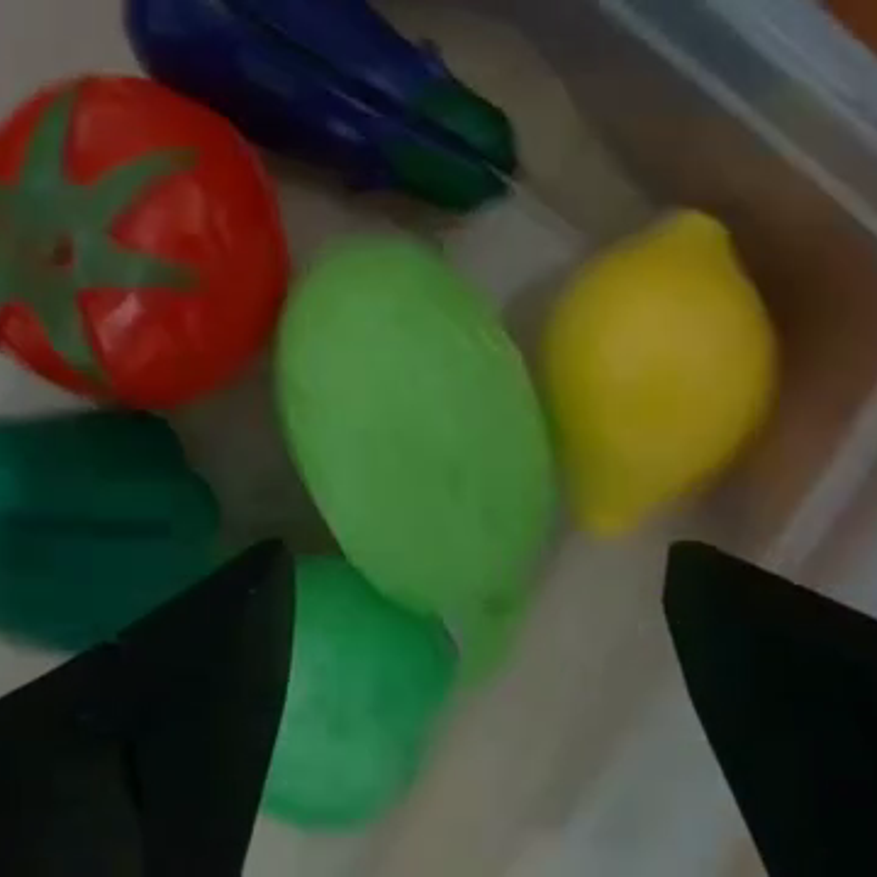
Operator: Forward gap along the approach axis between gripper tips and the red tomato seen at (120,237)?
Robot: 0.9 inches
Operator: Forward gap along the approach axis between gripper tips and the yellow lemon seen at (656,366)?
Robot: 1.4 inches
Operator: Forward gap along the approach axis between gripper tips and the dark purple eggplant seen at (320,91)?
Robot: 1.9 inches
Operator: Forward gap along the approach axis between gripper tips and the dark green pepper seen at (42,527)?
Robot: 0.5 inches
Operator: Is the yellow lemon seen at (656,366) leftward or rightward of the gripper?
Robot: right
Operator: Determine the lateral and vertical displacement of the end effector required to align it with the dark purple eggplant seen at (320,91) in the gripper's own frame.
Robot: left by 1.0 inches / up by 2.6 inches
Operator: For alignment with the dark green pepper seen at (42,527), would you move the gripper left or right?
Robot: left
